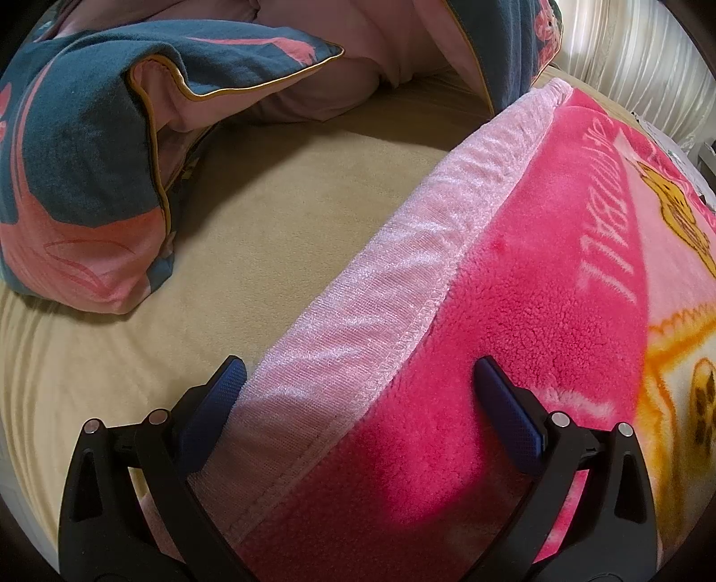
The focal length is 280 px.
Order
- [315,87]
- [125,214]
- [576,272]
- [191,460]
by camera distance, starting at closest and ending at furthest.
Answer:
[191,460] → [125,214] → [576,272] → [315,87]

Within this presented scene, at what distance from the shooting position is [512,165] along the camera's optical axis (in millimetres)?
150

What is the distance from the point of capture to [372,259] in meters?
0.106

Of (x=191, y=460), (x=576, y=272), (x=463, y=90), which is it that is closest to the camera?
(x=191, y=460)

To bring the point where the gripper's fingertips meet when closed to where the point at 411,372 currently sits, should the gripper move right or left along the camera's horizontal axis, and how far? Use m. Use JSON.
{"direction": "right", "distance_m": 0.019}

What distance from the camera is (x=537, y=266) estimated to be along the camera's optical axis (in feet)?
0.368

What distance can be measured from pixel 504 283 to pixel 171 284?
16.7 centimetres

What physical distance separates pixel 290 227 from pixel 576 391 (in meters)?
0.160

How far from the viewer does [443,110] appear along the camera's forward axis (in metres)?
0.234

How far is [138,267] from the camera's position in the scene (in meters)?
0.110

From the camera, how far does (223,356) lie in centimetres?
10.4

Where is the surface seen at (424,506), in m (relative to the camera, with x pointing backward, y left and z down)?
(-0.063, -0.021, 0.068)

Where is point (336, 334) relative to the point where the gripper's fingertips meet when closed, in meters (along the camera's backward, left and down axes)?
(0.038, 0.007, -0.018)

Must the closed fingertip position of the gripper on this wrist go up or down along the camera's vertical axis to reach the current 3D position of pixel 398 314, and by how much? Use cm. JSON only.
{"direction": "up", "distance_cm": 2.4}

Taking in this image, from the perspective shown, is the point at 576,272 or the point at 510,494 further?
the point at 576,272

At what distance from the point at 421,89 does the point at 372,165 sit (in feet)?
0.617

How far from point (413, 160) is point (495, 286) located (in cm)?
12.1

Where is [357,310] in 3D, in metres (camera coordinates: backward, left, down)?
(-0.097, 0.000, 0.009)

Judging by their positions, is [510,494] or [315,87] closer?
[510,494]

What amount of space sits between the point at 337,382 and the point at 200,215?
0.140 metres

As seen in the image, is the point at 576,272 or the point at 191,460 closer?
the point at 191,460

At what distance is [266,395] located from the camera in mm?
80

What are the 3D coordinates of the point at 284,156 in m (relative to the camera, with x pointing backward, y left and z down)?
(-0.188, 0.055, -0.097)

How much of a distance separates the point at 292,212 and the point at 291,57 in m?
0.095

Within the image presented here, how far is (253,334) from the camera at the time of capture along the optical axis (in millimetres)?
110

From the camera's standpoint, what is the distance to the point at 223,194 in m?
0.163

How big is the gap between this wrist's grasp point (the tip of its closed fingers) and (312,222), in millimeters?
75
